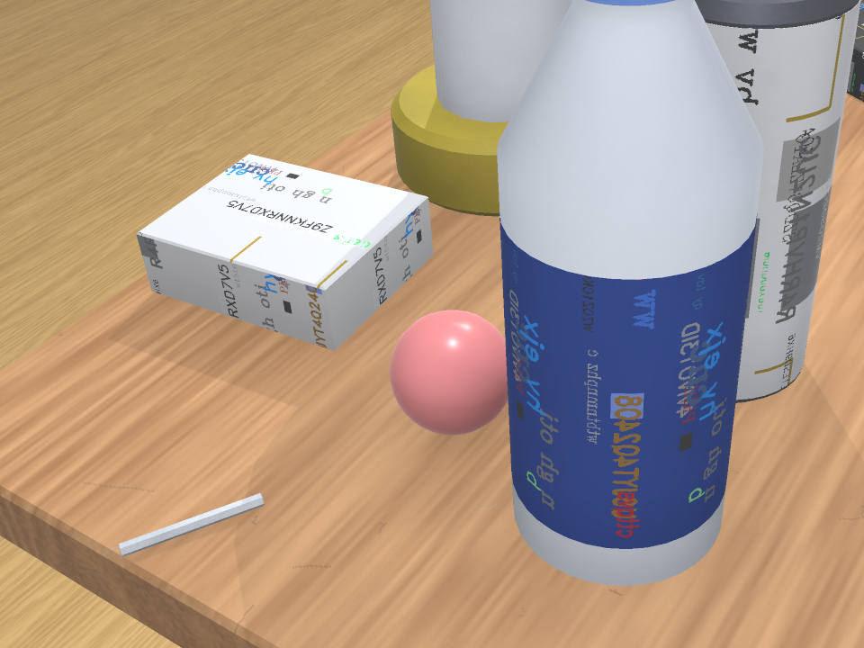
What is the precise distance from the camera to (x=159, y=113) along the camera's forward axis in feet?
7.75

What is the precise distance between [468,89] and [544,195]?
0.22 m

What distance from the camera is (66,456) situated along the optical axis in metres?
0.36

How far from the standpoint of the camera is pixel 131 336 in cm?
41.7

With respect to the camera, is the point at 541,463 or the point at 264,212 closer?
the point at 541,463

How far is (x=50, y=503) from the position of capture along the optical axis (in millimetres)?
348

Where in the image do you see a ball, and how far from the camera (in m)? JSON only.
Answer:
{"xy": [450, 372], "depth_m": 0.334}

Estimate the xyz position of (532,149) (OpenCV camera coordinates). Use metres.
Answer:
(0.022, -0.038, 0.244)

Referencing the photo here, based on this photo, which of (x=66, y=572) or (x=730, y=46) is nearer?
(x=730, y=46)

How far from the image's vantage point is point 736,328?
268 mm

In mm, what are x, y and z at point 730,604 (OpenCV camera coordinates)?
(80, 75, 297)

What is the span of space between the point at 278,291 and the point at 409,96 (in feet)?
0.43

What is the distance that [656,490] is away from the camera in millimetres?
283

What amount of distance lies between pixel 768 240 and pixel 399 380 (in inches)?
4.61

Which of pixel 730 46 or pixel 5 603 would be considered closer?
pixel 730 46

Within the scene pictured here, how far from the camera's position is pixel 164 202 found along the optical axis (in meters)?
2.05

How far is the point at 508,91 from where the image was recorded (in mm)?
450

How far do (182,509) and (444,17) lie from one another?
0.22 metres
